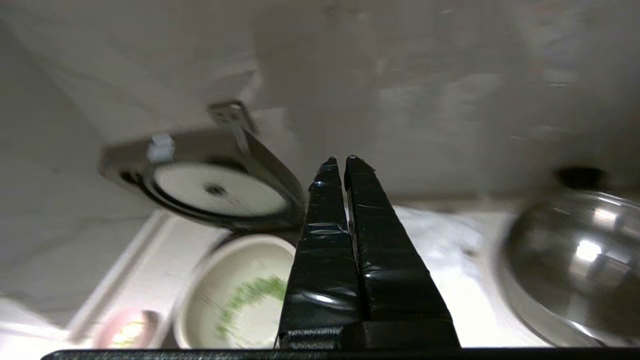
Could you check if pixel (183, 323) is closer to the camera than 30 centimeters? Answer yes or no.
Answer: no
